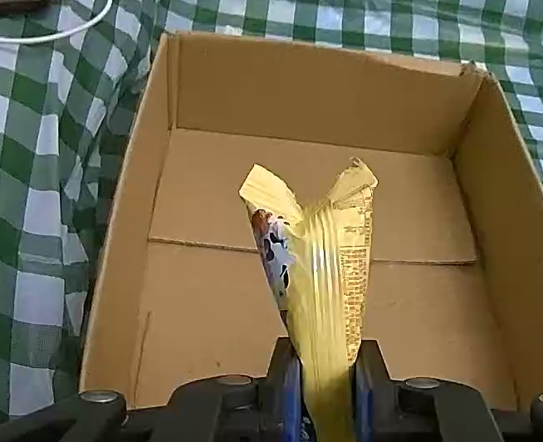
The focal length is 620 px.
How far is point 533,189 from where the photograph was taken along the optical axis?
1.351ft

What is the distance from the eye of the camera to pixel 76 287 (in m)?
0.404

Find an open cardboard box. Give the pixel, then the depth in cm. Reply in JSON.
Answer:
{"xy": [314, 114], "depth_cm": 53.8}

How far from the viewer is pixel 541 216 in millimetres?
397

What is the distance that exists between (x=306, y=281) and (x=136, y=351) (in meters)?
0.290

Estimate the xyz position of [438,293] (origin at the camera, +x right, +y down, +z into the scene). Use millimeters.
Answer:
(128, 56, 461)

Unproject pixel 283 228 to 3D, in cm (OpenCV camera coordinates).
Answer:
(0.3, 0.2, 14.4)

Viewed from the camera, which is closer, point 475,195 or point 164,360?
point 164,360

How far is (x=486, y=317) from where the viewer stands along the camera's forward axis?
17.62 inches

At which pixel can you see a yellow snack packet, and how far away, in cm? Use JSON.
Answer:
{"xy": [326, 280], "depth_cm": 13.7}

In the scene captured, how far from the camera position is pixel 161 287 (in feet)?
1.436

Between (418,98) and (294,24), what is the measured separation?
0.896ft

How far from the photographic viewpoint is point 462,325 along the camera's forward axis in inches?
17.39

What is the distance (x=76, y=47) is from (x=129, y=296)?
8.32 inches

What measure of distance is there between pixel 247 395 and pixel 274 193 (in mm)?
59

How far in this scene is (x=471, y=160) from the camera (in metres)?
0.522

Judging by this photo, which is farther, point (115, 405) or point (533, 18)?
point (533, 18)

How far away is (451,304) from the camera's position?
454 millimetres

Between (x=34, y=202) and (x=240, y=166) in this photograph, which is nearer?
(x=34, y=202)
